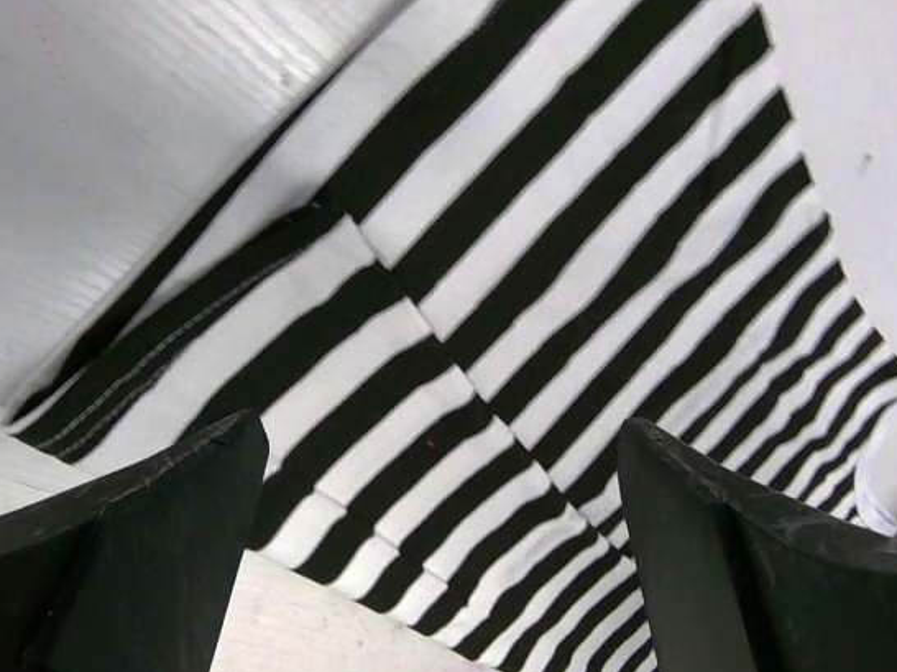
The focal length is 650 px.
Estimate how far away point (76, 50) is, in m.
0.16
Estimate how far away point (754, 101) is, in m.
0.27
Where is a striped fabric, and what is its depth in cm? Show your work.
Pixel: (559, 234)
Edges: (329, 586), (771, 51)
Apparent size = √((771 − 329)² + (586 − 51)²) = 694 px
True size ≈ 29.2 cm
Distance from the camera = focal length × true size / apparent size = 650 × 29.2 / 694 = 27.3 cm
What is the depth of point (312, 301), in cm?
22.2
